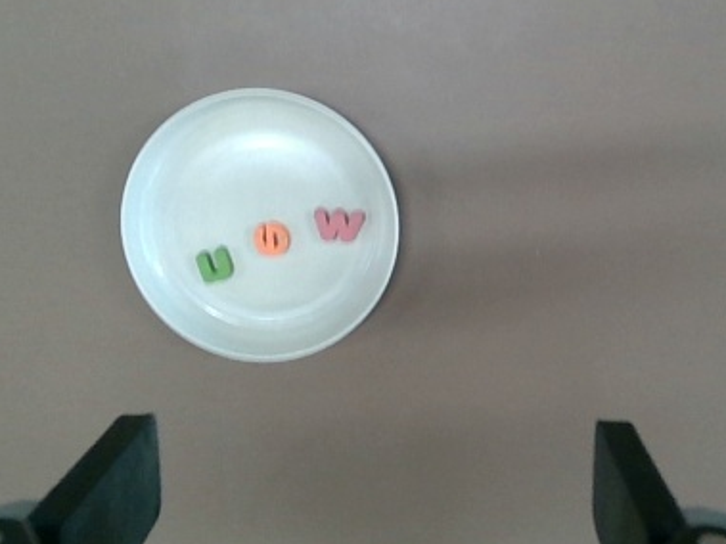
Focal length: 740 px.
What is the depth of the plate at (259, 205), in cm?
53.1
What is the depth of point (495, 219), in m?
0.56
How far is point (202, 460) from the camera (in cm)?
58.0
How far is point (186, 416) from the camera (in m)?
0.57
